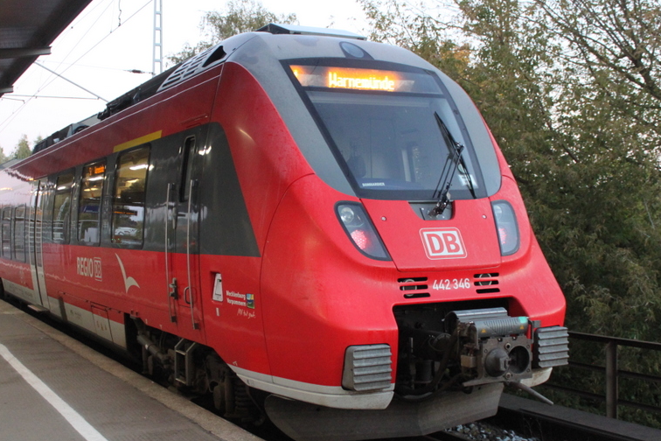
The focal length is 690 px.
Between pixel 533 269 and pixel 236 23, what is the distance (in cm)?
2606

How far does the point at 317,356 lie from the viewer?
433 cm

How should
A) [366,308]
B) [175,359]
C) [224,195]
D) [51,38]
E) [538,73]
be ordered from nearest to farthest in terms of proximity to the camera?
[366,308]
[224,195]
[175,359]
[538,73]
[51,38]

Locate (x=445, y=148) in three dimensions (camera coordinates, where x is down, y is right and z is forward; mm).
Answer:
(-566, 903, 5447)

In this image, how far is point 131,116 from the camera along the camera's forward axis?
23.7ft

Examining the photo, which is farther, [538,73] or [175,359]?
[538,73]

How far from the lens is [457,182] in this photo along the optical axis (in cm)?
527

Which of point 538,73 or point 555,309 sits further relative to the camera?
point 538,73

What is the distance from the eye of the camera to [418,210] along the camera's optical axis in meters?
4.91

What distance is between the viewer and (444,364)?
4.55 m

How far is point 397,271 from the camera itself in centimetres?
456

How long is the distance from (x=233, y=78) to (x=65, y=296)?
224 inches

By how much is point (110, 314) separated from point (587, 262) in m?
5.99

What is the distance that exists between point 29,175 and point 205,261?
800 cm

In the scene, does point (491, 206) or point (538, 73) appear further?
point (538, 73)

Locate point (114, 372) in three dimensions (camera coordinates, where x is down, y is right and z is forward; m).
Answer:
(1.66, -2.37, 7.44)

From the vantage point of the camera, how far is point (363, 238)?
4556mm

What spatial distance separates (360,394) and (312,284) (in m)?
0.77

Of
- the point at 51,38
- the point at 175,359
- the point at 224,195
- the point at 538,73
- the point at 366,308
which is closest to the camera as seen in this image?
the point at 366,308

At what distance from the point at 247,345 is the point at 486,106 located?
6.56m

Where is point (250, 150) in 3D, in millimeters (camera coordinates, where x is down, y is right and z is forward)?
(-507, -579, 4963)

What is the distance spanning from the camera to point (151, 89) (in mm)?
7561

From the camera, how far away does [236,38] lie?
609 cm
